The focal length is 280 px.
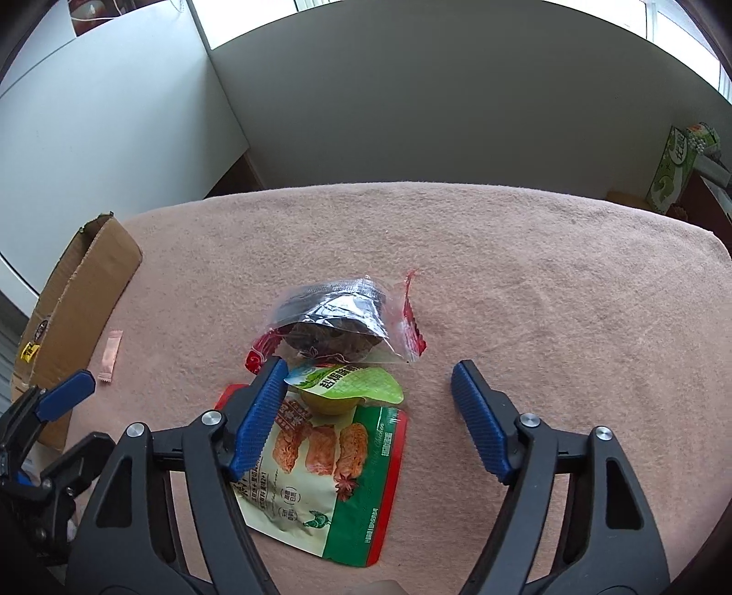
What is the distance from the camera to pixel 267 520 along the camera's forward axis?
0.088 m

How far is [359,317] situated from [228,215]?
7.44 inches

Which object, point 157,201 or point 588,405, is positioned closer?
point 588,405

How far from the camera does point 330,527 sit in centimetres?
8.5

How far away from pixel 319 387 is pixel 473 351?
71mm

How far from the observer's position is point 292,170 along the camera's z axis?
0.703 metres

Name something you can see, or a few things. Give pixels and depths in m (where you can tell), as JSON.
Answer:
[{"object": "pink cloth", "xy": [526, 284], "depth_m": 0.134}, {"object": "small green-lidded cup", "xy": [348, 385], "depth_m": 0.103}, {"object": "green carton", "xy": [677, 165]}]

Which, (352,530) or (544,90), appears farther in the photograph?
(544,90)

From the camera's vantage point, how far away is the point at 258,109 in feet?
1.816

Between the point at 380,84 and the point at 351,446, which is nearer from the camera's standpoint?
the point at 351,446

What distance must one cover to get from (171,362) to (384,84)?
586 millimetres

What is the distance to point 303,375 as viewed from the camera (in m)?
0.106

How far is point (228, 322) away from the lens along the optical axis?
6.26 inches

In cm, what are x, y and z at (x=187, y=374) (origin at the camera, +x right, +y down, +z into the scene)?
(-11.1, 5.2, 14.3)

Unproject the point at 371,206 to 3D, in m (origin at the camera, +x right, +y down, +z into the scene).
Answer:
(0.003, -0.058, 0.192)

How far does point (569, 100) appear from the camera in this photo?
1.187ft

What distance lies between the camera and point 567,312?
12.0 cm

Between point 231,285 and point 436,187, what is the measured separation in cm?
15.9
